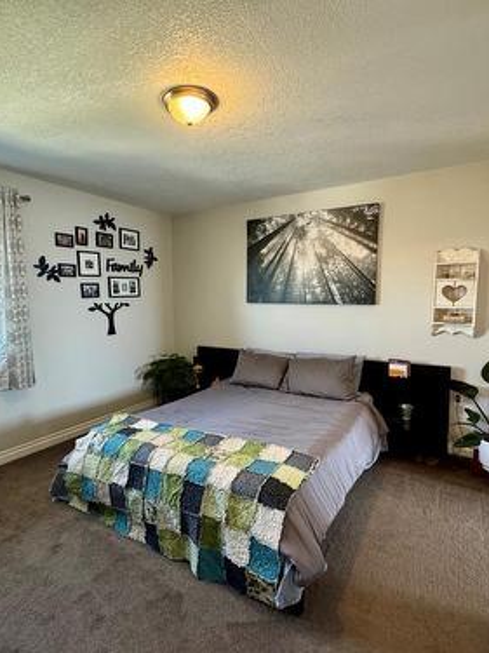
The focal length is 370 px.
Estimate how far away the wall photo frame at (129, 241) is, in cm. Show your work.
Endpoints: (129, 228), (129, 251)
Physical span ~ 24.3 cm
Apparent span = 251 - 228 = 23 px
Distance from the camera = focal length * physical span / apparent span = 370 * 24.3 / 23 = 390.9 cm
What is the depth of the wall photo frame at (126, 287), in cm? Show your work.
Endpoints: (107, 287), (141, 287)
Physical span ~ 35.4 cm
Apparent span = 141 - 107 = 34 px
Distance from the camera = focal length * physical span / apparent span = 370 * 35.4 / 34 = 385.2 cm
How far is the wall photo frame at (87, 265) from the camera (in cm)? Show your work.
Endpoints: (89, 250), (89, 277)
Physical span ~ 25.3 cm
Apparent span = 277 - 250 = 27 px
Distance from the camera = focal length * physical span / apparent span = 370 * 25.3 / 27 = 346.7 cm
